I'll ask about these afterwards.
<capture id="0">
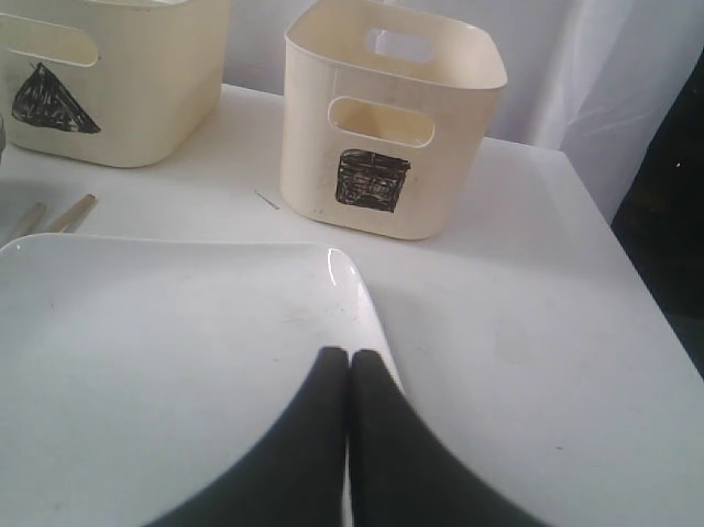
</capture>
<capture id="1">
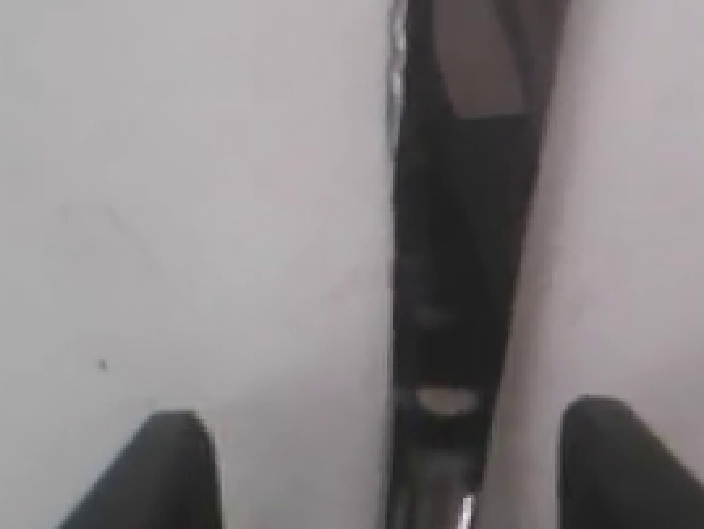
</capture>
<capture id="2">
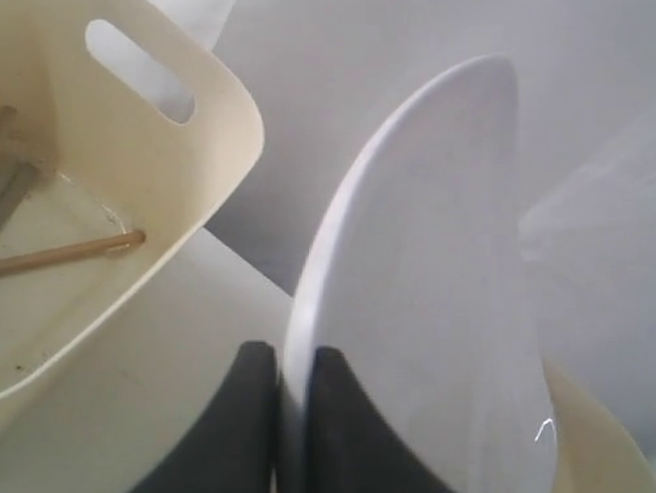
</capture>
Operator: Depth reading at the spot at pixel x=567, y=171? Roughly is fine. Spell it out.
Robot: forty centimetres
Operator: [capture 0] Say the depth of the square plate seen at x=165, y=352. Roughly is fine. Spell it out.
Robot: thirty-three centimetres
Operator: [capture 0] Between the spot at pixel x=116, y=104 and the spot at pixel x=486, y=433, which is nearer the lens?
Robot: the spot at pixel x=486, y=433
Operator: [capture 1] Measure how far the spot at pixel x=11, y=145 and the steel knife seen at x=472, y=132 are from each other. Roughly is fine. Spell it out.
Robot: five centimetres
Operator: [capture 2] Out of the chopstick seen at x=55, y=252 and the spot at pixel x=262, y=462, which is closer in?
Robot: the spot at pixel x=262, y=462
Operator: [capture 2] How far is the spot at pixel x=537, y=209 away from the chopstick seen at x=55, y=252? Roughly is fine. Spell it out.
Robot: thirty centimetres
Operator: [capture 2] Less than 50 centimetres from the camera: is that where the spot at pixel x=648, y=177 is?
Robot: yes
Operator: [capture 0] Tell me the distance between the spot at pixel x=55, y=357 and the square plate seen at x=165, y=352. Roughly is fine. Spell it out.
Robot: six centimetres
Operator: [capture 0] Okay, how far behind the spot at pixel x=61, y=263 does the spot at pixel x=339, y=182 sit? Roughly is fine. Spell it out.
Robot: seven centimetres
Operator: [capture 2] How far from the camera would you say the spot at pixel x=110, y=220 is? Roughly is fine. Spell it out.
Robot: forty-three centimetres
